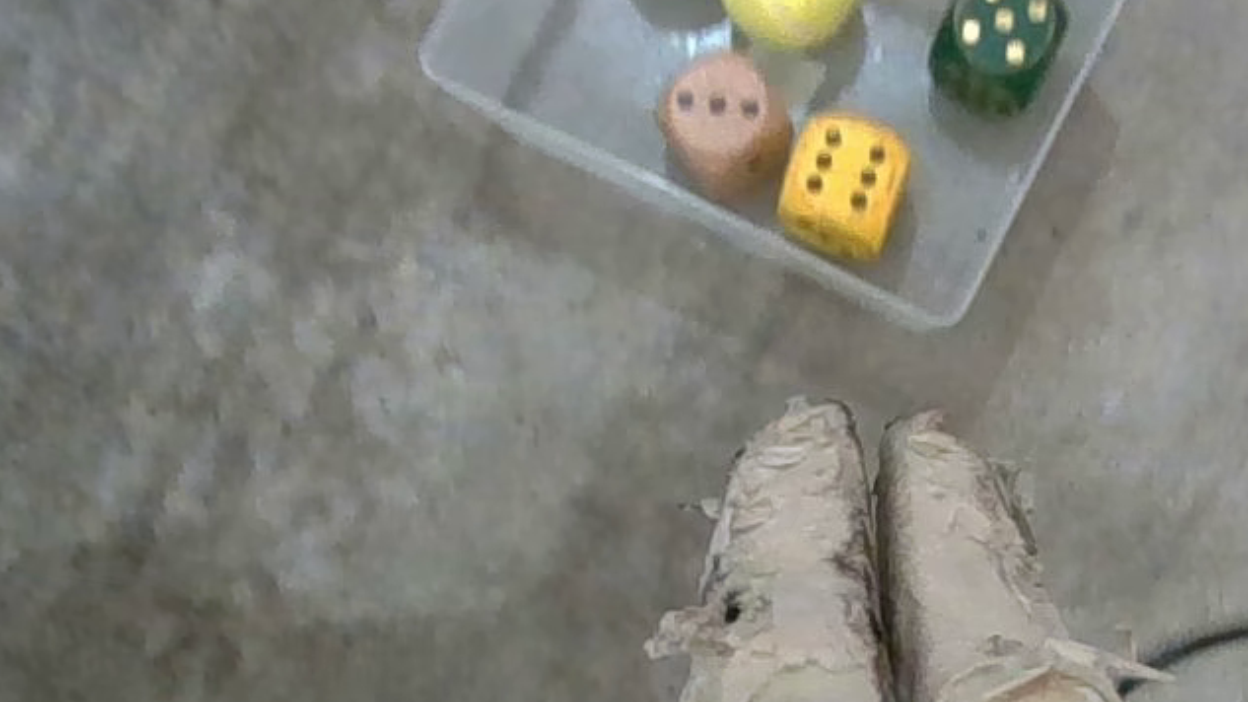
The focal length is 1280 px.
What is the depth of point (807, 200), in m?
0.569
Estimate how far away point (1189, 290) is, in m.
0.608
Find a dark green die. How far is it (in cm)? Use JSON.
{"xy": [1002, 30], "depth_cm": 56.3}
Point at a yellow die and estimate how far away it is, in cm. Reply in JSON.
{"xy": [844, 178], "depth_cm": 56.8}
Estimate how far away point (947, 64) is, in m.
0.585
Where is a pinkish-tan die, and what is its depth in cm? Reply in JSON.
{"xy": [722, 119], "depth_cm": 57.1}
